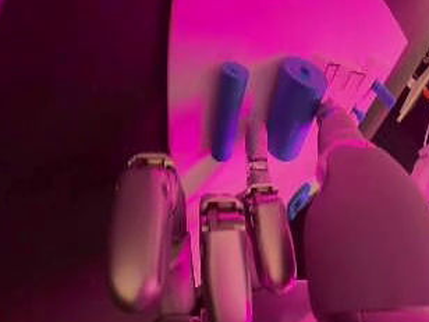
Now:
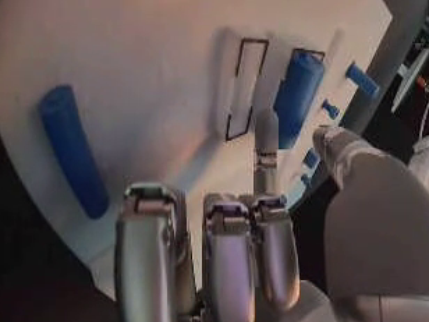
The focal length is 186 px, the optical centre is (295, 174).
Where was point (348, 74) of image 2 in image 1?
[373, 86]
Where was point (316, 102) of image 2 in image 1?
[350, 106]
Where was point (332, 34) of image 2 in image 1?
[367, 57]
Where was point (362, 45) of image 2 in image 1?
[384, 64]
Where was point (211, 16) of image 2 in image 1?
[312, 41]
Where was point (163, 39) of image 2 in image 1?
[287, 50]
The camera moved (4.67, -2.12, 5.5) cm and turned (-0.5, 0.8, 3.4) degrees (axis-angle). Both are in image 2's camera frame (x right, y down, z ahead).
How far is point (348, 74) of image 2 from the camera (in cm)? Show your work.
Match in image 1: (373, 86)
Lens distortion: too large to triangulate
Depth by eye ≈ 21.3 cm
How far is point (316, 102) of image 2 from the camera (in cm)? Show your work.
Match in image 1: (350, 106)
Lens distortion: too large to triangulate
Depth by eye ≈ 20.3 cm
